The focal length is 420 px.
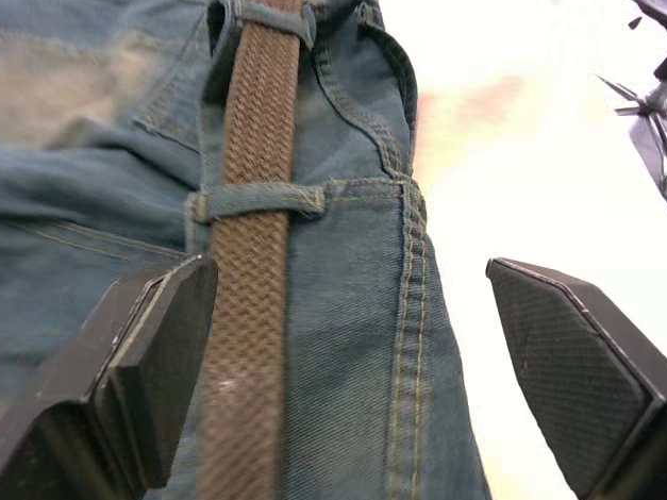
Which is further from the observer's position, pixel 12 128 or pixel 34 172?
pixel 12 128

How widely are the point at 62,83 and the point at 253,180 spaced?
14.8cm

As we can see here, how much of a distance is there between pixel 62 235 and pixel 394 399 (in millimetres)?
140

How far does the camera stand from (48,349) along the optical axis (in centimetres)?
14.6

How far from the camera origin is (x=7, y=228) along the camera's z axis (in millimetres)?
160

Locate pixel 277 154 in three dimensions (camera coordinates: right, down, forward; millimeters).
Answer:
(-23, -39, 171)

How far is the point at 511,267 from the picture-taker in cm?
9.3

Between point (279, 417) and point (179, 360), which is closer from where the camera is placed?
point (179, 360)

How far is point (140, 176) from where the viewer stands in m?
0.183

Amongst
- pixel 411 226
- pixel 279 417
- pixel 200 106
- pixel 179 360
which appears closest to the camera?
pixel 179 360

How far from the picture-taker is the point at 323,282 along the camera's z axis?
15.0 centimetres

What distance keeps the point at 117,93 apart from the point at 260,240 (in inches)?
4.97

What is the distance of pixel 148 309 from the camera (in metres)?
0.068

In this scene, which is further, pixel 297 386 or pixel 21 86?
pixel 21 86

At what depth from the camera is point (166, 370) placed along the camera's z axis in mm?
68

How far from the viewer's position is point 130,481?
0.207 ft

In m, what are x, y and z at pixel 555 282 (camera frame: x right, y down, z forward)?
(0.041, 0.006, 0.077)

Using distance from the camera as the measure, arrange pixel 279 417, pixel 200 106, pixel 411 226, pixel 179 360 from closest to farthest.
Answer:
pixel 179 360, pixel 279 417, pixel 411 226, pixel 200 106

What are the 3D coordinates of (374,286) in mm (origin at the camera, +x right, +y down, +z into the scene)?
(15, 13, 148)

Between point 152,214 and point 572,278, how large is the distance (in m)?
0.148

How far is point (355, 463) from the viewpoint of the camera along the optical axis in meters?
0.125

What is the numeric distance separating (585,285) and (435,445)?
0.256ft

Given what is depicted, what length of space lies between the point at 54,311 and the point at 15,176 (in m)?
0.055
